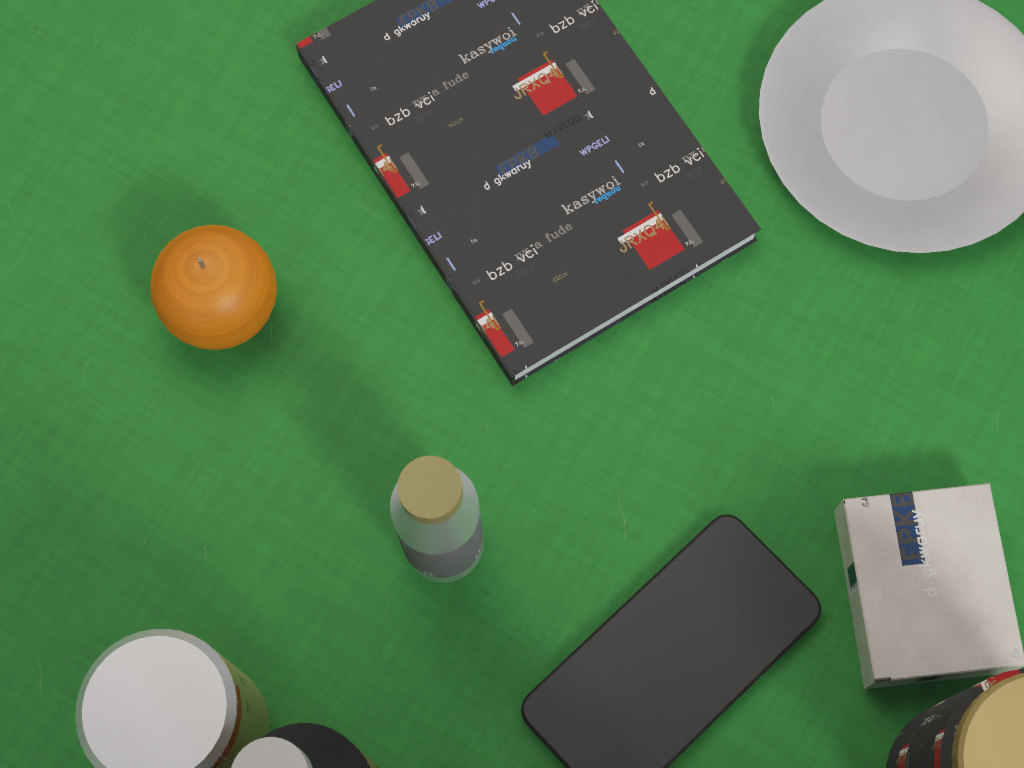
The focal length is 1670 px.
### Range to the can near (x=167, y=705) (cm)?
Roughly 76.0 centimeters from the viewpoint.

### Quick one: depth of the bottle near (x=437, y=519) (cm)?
Around 77.4 centimeters.

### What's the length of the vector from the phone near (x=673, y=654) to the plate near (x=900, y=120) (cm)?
My estimate is 33.7 centimeters.

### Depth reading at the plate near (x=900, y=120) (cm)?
Estimated at 96.0 centimeters.

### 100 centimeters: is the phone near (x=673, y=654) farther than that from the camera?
nope

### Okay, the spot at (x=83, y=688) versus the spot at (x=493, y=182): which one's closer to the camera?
Going with the spot at (x=83, y=688).

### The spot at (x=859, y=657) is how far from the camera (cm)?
Roughly 87.0 centimeters.

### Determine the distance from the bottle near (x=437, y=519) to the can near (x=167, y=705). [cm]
Approximately 14.9 centimeters.

